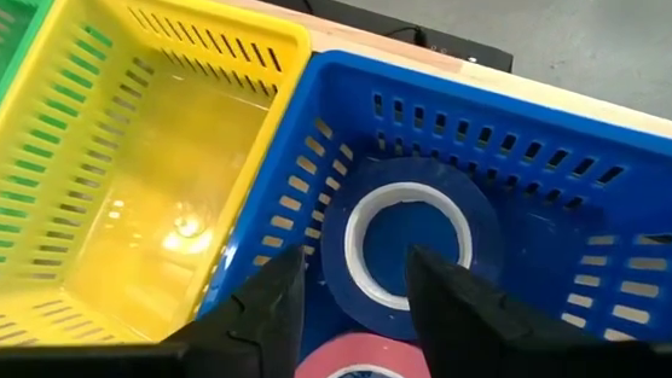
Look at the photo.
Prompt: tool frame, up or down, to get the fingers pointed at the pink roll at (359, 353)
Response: down

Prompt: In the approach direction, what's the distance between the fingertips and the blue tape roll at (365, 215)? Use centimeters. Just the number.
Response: 4.5

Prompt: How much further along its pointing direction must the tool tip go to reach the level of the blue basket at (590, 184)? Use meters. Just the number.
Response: 0.016

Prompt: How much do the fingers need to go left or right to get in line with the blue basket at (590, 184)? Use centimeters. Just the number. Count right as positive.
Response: 7.1

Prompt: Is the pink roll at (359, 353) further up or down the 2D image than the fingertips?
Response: down

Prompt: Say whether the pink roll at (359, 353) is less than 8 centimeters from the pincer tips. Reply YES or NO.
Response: YES

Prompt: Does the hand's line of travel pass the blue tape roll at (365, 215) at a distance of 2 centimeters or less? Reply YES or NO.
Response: YES

